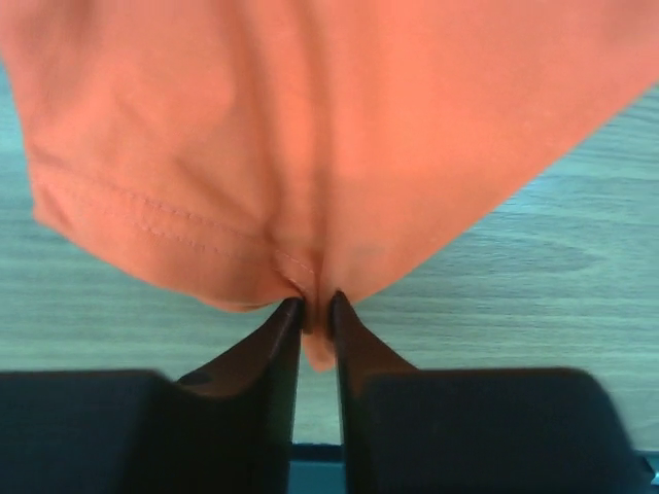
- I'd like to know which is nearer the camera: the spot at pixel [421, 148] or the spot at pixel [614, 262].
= spot at pixel [421, 148]
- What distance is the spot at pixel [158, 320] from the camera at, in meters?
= 0.153
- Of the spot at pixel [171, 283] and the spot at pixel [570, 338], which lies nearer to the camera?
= spot at pixel [171, 283]
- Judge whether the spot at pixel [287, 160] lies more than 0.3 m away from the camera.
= no
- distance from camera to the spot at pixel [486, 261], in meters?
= 0.143
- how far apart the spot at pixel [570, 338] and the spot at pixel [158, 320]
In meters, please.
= 0.163
